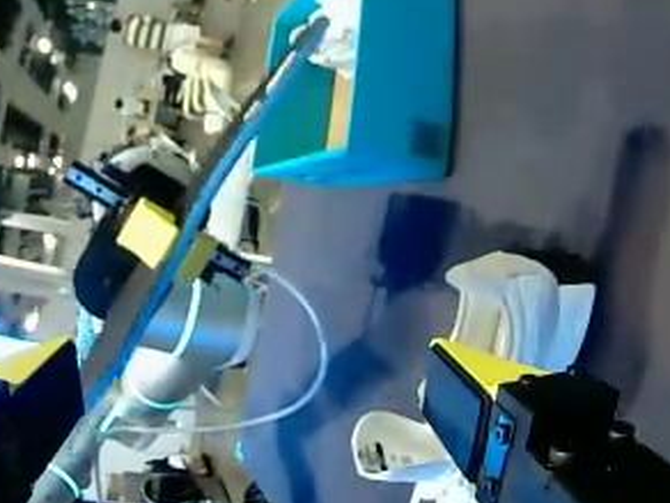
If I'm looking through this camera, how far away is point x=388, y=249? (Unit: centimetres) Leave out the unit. 66.7
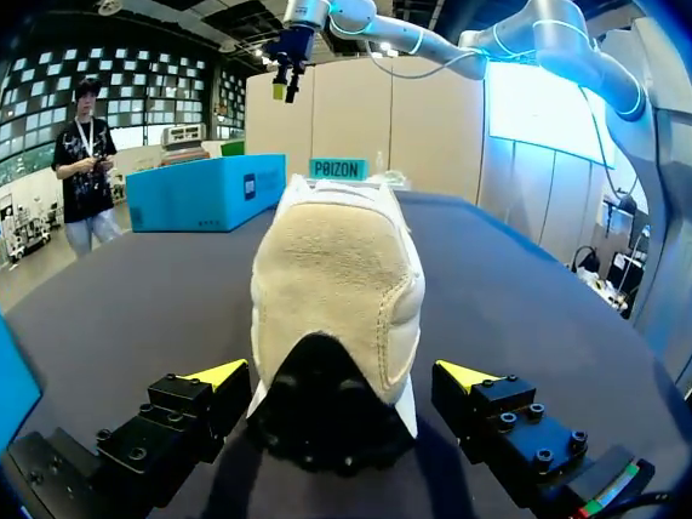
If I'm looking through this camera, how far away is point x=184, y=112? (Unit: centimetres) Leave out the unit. 496.6
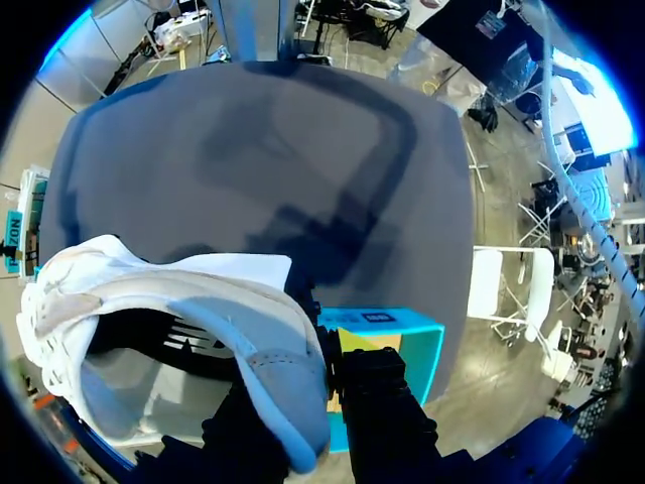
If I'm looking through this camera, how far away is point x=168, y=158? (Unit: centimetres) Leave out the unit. 38.0
